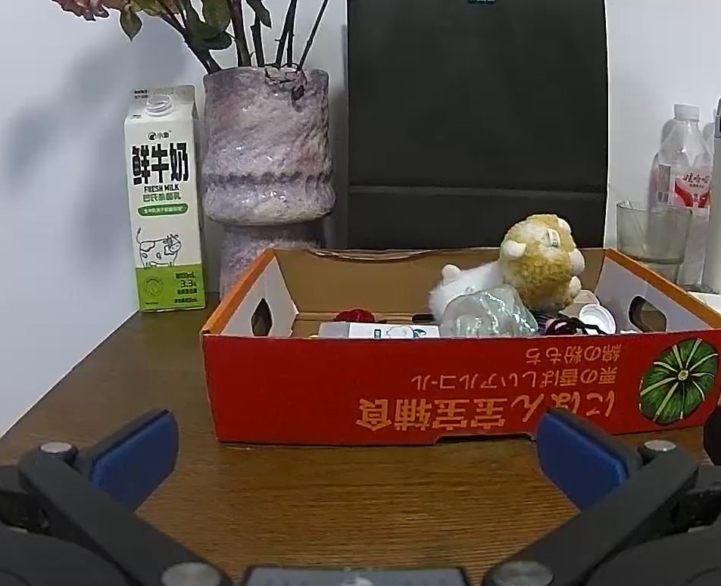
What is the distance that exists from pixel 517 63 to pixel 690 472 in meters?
0.49

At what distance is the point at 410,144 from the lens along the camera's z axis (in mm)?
519

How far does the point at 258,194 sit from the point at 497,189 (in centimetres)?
22.6

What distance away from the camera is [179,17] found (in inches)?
19.73

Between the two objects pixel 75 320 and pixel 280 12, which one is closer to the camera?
pixel 280 12

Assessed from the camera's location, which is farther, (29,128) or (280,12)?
(29,128)

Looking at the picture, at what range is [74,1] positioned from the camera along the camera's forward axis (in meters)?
0.37

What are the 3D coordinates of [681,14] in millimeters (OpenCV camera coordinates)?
(403, -346, 563)

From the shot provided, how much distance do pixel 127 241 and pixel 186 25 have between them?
29.8cm

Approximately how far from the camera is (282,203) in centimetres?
51.7

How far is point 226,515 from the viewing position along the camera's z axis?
0.27 m

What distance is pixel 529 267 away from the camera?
1.253 ft

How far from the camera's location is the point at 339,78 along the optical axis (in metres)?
0.60

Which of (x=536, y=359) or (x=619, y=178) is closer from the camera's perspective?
(x=536, y=359)

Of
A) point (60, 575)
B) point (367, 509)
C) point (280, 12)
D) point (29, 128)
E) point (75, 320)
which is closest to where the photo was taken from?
point (60, 575)

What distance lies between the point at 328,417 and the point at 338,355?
0.135ft

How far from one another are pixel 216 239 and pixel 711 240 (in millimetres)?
532

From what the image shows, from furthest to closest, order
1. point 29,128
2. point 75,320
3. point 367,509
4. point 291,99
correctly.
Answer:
point 75,320 > point 29,128 > point 291,99 > point 367,509

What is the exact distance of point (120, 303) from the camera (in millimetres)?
687

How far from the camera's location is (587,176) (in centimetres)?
50.9

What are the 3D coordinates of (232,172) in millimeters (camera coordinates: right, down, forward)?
(-119, -111, 509)

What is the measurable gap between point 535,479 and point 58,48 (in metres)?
0.70

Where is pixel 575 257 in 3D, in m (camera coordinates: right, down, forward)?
(0.152, -0.024, 0.380)
